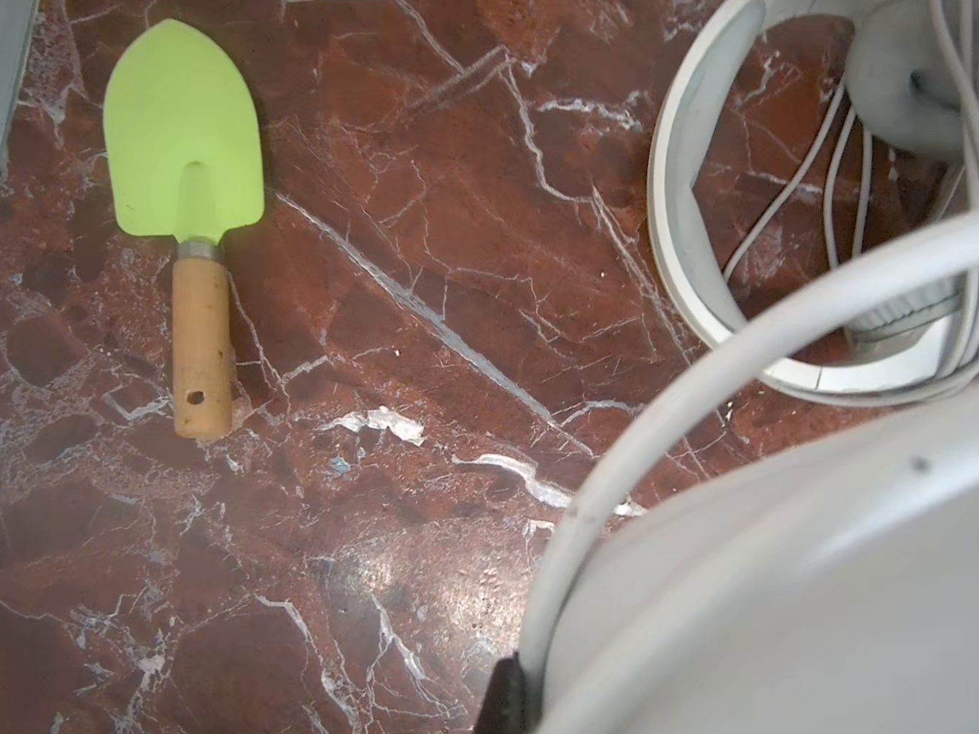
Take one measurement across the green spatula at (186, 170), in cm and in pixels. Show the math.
Physical span ≈ 19.3 cm
Opposite edges: (165, 21), (224, 435)
Apparent span = sqrt((224 - 165)^2 + (435 - 21)^2) = 418 px
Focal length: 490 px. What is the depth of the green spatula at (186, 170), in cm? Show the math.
Depth = focal length * physical span / apparent span = 490 * 19.3 / 418 = 22.6 cm
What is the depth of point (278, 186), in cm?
25.5
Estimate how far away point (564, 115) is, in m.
0.258
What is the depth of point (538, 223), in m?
0.262
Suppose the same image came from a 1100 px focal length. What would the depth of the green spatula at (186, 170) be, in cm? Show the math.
Depth = focal length * physical span / apparent span = 1100 * 19.3 / 418 = 50.8 cm
